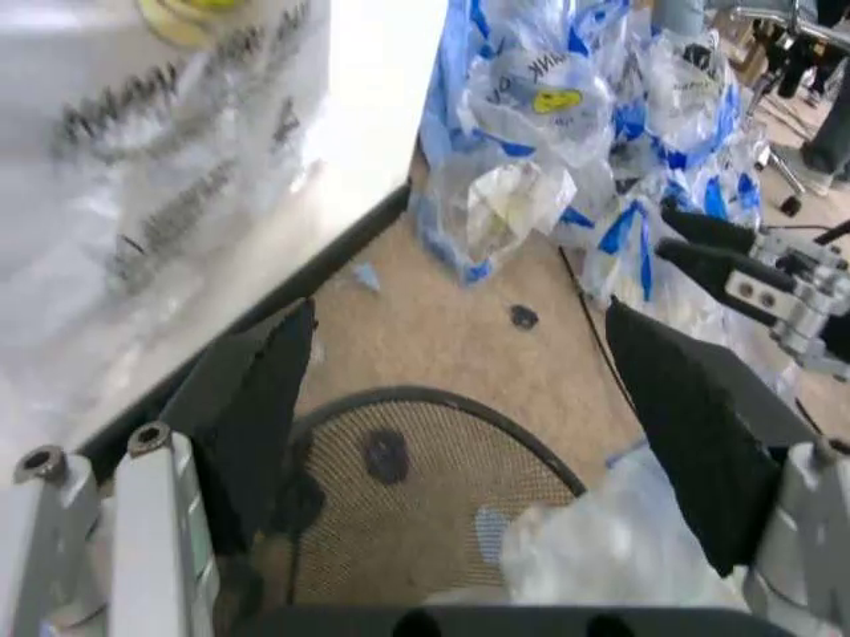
**Quick one: depth of the garbage bag near (485, 199), in centimetres?**
79.0

**How long is the garbage bag near (485, 199), measured along its longest visible side, in centimetres?**
26.7

